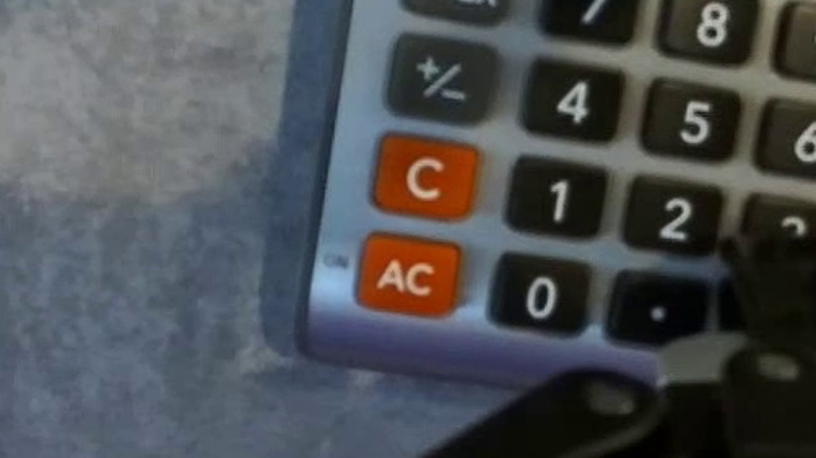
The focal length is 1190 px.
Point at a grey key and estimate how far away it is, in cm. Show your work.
Position in the image: (441, 78)
Edges: (391, 71), (495, 89)
Apparent size = √((495 − 391)² + (89 − 71)²) = 106 px
Real size ≈ 1.5 cm
Depth = focal length × real size ÷ apparent size = 1190 × 1.5 ÷ 106 = 16.8 cm
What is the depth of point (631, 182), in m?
0.172
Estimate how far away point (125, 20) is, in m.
0.175
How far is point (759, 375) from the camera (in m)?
0.125
